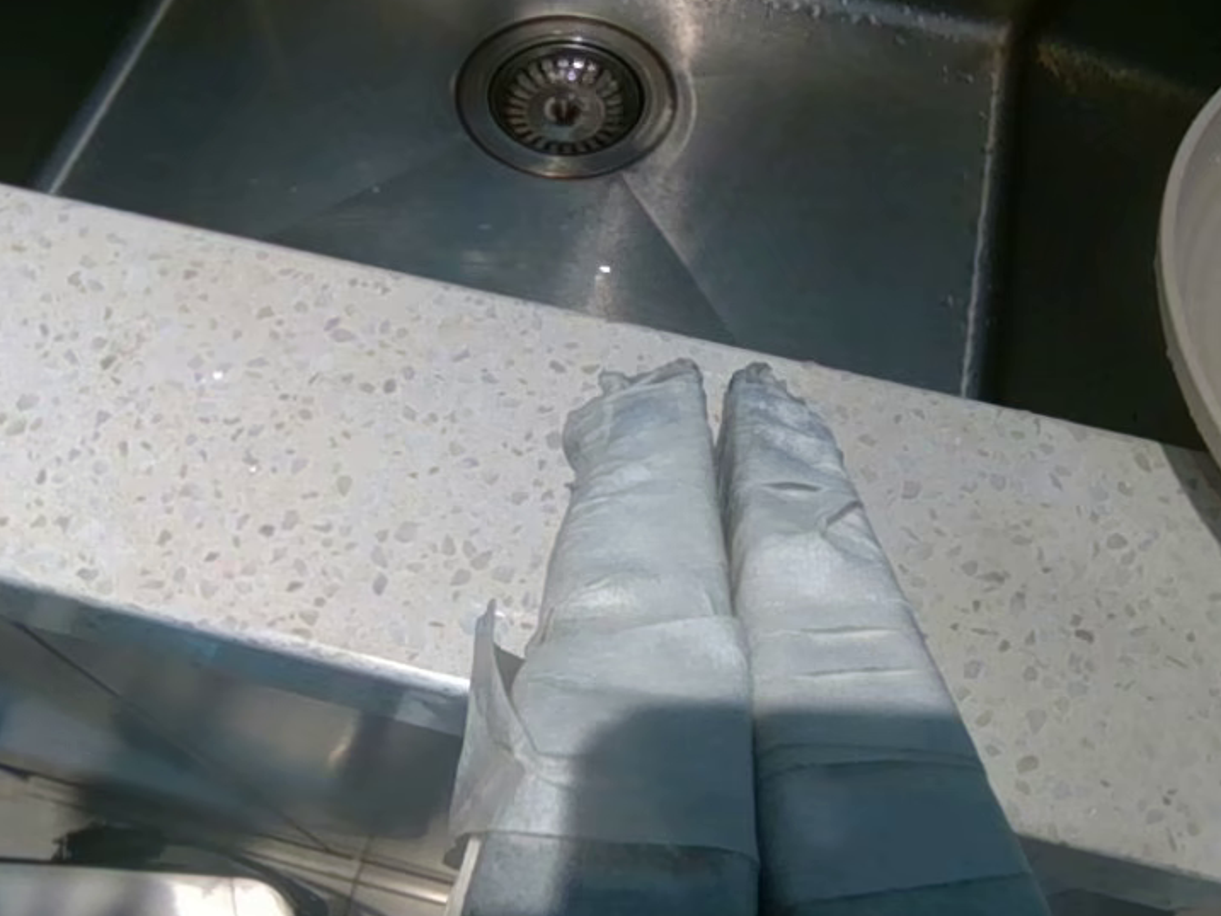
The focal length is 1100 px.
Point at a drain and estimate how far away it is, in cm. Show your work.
Location: (562, 79)
Opposite edges: (457, 97), (673, 97)
Apparent span = 673 − 457 = 216 px
Real span ≈ 11.9 cm
Depth = focal length × real span / apparent span = 1100 × 11.9 / 216 = 60.6 cm
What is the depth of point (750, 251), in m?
0.551
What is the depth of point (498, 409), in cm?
27.2
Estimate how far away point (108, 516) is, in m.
0.256
